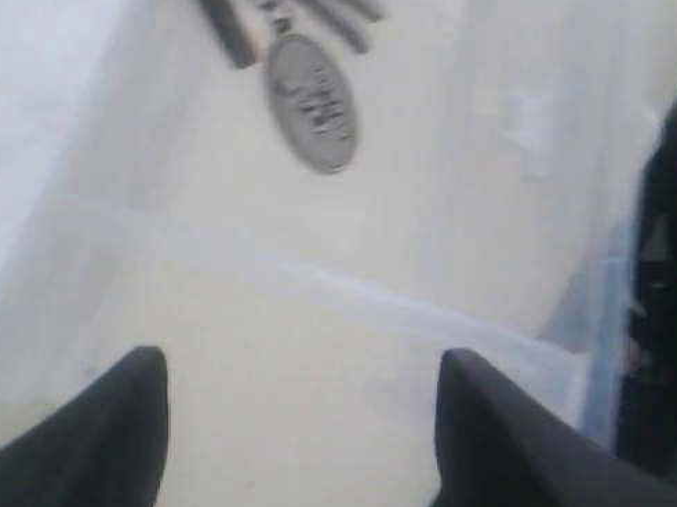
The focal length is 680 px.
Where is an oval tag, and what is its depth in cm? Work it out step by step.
Location: (312, 101)
Edge pixels: (278, 35), (344, 166)
Apparent size = sqrt((344 - 278)^2 + (166 - 35)^2) = 147 px
Actual size: about 7.6 cm
Depth = focal length * actual size / apparent size = 680 * 7.6 / 147 = 35.2 cm
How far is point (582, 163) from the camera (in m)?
0.386
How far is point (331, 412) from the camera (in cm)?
32.3
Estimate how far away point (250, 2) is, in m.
0.352
